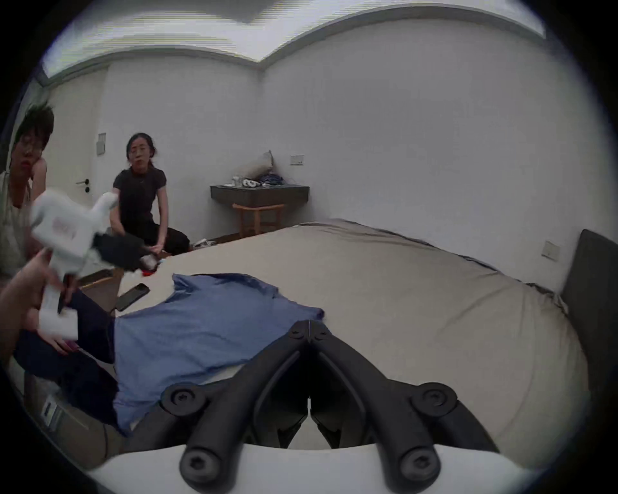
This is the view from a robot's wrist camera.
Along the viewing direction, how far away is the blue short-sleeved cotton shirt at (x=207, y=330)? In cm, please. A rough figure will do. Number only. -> 37
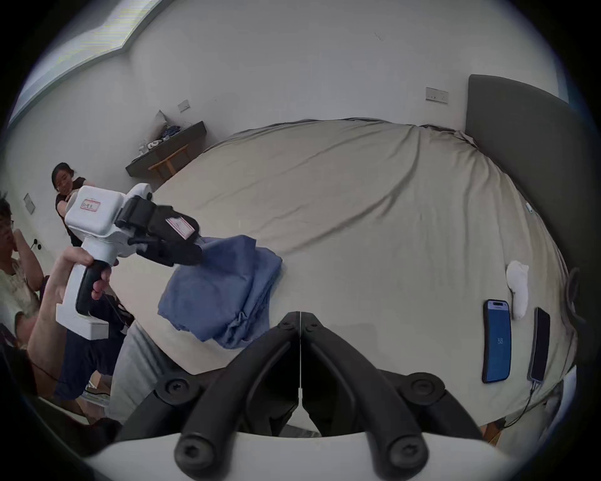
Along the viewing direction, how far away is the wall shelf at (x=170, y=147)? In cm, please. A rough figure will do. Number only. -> 110
